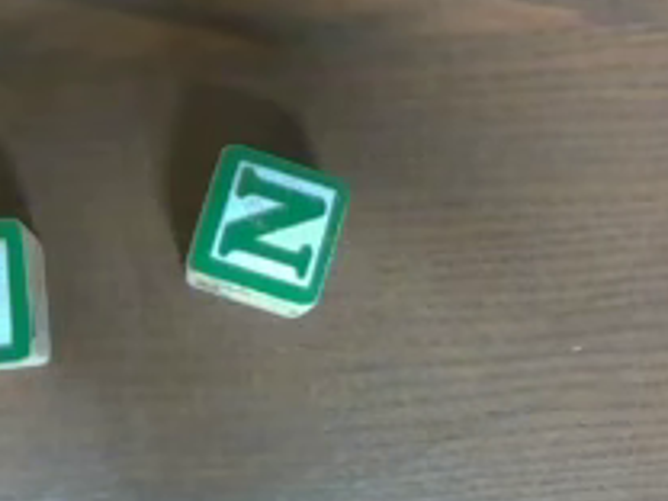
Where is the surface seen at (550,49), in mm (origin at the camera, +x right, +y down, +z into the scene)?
(56, -52, 271)

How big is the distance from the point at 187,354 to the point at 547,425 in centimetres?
9.0

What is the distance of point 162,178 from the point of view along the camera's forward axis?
0.829ft

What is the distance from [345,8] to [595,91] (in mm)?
68

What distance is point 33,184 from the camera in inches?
9.78

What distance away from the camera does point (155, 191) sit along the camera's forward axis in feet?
0.827

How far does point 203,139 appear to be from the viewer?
0.255 m

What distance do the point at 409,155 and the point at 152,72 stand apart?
0.066m

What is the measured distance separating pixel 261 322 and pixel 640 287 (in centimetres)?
9.7

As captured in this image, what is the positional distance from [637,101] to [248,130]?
101 millimetres

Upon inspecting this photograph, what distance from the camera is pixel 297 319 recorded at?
0.828 feet

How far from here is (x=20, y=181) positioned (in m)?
0.248

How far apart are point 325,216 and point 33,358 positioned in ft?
0.223

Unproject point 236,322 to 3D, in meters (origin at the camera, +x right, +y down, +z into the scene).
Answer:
(-0.023, 0.017, 0.250)

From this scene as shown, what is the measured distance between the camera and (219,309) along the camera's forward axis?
250 millimetres

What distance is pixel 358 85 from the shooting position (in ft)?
0.861

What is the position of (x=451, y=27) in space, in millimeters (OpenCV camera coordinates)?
(30, -57, 268)

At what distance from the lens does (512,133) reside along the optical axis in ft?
0.873
